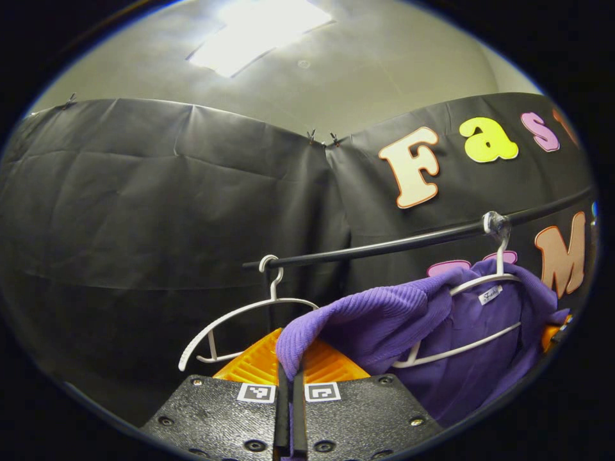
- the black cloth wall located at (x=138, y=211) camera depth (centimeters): 33
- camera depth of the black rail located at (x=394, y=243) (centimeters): 25
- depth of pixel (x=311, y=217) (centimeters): 73
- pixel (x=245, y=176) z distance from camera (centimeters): 58
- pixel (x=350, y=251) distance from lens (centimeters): 27
